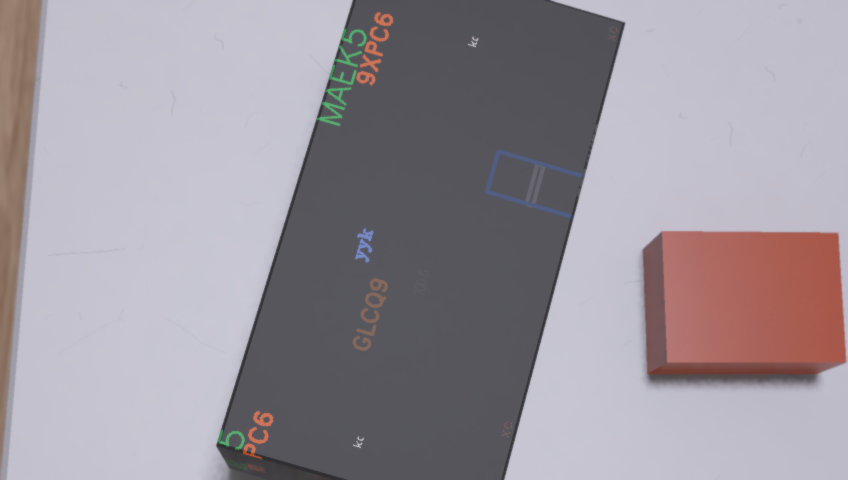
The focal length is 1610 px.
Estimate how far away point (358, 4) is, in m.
0.377
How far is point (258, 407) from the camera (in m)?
0.356
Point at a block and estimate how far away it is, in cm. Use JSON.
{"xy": [743, 303], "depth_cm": 42.5}
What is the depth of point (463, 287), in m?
0.365
